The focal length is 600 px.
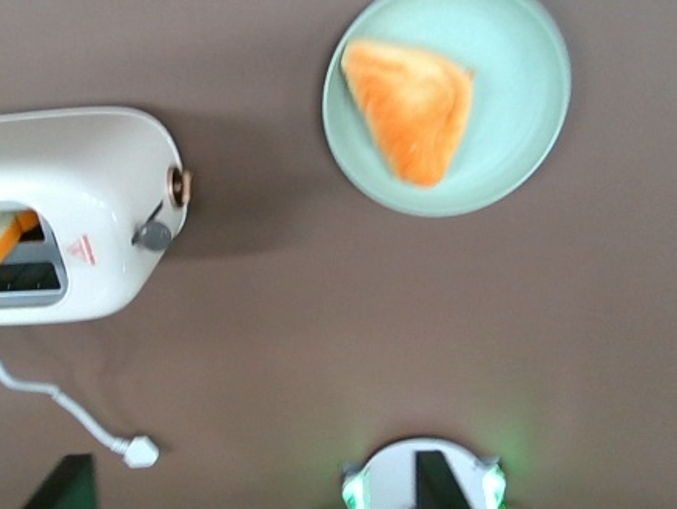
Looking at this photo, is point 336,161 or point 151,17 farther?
point 336,161

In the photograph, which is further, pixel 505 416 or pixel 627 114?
pixel 505 416

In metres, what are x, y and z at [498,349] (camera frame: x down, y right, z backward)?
(0.100, 0.168, -0.646)

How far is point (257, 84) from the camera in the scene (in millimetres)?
518

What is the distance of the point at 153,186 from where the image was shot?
0.473m

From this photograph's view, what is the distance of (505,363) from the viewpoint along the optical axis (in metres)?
0.654

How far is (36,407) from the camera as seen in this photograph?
70.7 cm

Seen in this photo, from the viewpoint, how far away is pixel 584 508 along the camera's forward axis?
75.4 cm

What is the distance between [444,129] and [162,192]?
0.241 m

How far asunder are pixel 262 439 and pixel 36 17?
1.673 ft

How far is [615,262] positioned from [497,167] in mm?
160

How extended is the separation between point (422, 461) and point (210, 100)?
1.490 feet

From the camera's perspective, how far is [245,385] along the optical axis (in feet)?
2.227

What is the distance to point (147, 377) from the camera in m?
0.679

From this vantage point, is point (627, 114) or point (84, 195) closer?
point (84, 195)

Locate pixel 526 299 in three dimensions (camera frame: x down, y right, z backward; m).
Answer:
(0.045, 0.188, -0.615)

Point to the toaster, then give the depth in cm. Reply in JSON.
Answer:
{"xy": [28, 204], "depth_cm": 40.0}

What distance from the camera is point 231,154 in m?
0.550
